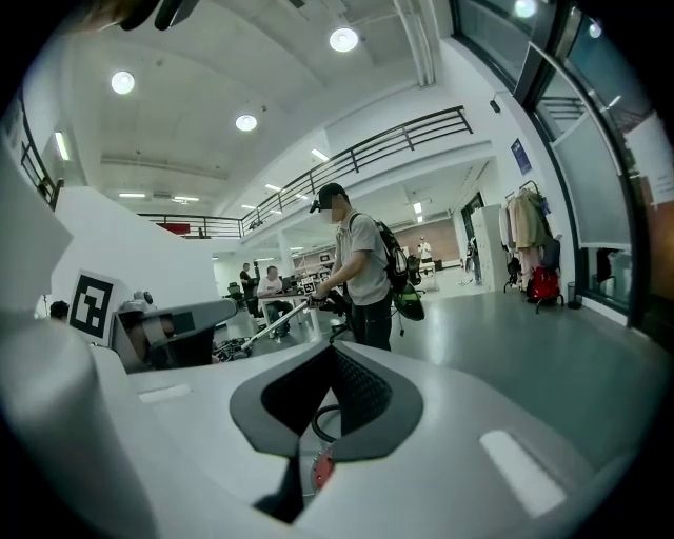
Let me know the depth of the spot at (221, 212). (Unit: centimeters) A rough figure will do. Relative to the camera, the spot at (221, 212) sits at a depth of 690 cm.
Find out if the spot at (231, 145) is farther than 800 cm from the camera no
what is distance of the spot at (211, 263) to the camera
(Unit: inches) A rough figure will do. The distance from the camera to the spot at (211, 263) is 129 in.
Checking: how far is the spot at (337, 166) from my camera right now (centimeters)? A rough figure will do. From where the picture was taken, the spot at (337, 166) is about 335 cm away.
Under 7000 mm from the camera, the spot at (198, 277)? yes
